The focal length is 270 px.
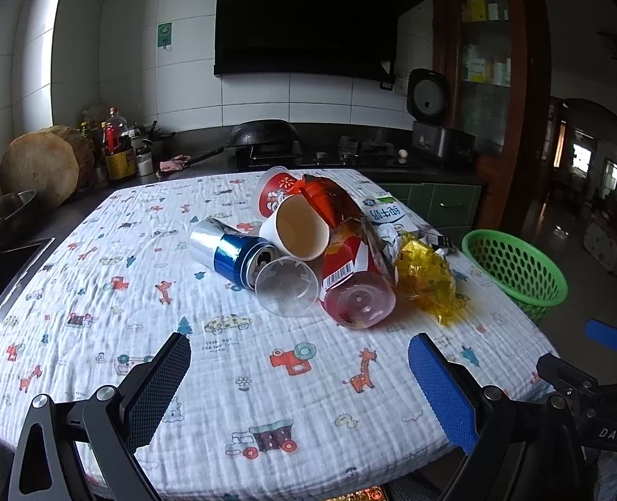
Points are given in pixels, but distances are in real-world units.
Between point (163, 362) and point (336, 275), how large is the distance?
0.19 m

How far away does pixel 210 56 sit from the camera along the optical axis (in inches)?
38.23

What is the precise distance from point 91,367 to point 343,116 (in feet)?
4.73

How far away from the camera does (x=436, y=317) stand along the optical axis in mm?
288

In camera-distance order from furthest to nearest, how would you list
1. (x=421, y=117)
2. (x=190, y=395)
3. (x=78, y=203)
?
(x=421, y=117), (x=78, y=203), (x=190, y=395)

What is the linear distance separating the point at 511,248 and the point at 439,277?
473mm

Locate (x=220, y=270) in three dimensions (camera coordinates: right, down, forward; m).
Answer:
(-0.101, 0.022, 0.304)

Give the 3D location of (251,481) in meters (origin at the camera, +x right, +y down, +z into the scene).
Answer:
(-0.039, 0.164, 0.138)

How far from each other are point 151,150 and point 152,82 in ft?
1.27

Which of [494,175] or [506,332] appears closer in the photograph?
[506,332]

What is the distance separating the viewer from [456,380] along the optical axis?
71 millimetres

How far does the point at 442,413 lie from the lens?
0.238 ft

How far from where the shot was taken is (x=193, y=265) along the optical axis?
0.37 meters

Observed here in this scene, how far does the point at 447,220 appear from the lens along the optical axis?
113.3 centimetres

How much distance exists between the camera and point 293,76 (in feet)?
3.71

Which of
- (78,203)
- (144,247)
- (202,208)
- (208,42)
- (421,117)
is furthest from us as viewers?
(421,117)

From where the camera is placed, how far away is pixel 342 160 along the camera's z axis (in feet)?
3.35

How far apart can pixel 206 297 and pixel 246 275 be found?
66 mm

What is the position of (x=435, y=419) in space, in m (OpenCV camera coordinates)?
(0.110, 0.143, 0.181)

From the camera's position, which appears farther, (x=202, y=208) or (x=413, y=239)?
(x=202, y=208)

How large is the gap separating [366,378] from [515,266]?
56.6 cm

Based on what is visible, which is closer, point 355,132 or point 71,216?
point 71,216

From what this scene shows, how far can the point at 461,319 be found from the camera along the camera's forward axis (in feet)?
0.94
